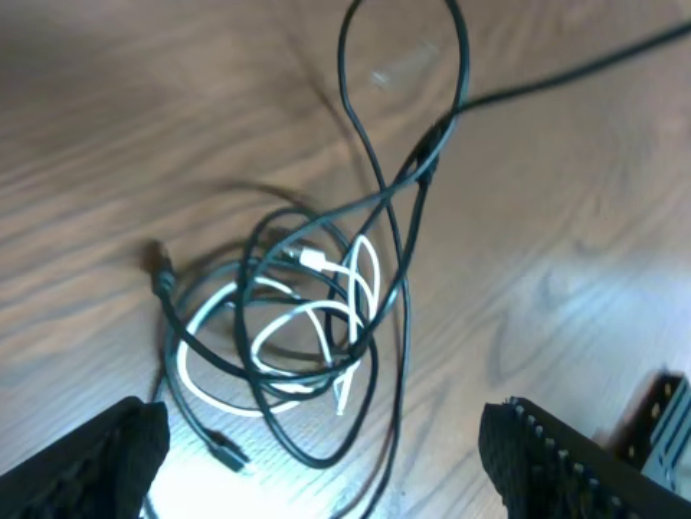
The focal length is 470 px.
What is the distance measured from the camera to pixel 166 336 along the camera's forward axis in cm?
26.0

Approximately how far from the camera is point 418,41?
382 mm

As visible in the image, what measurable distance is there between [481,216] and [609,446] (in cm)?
27.6

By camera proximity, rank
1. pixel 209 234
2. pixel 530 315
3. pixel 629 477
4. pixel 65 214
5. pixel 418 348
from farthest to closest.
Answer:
pixel 530 315, pixel 418 348, pixel 209 234, pixel 65 214, pixel 629 477

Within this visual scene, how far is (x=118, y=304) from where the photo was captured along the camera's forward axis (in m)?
0.249

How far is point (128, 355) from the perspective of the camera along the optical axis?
0.818 ft

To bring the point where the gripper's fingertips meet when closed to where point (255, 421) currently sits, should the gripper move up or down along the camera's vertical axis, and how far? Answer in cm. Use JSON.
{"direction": "down", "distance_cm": 6.5}

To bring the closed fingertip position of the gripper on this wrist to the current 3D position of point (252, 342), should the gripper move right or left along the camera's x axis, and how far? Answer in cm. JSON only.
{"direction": "left", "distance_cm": 5.3}

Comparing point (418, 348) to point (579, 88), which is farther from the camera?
point (579, 88)

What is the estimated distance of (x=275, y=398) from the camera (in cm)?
29.2

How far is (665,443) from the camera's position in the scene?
0.486 m

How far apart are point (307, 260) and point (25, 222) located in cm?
15.9

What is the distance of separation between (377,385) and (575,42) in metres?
0.423

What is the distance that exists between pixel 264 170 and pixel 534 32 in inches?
13.23

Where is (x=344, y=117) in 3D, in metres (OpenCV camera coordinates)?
(-0.001, -0.102, 0.338)

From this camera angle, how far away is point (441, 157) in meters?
0.385

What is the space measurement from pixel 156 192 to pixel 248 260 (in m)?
0.066

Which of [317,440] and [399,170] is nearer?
[317,440]

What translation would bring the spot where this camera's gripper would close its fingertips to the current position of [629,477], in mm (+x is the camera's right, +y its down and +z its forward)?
(44, -3, -29)

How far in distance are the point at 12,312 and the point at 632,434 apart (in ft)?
1.832

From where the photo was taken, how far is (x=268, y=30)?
12.24 inches

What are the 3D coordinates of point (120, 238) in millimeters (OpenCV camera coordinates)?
(-124, -12, 252)

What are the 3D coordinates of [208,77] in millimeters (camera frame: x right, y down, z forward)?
(-86, -113, 286)

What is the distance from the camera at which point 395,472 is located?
0.335 m

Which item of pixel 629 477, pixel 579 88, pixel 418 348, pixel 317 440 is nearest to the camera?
pixel 629 477

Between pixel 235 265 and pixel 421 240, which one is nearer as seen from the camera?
pixel 235 265

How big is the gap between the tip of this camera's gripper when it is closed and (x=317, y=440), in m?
0.226
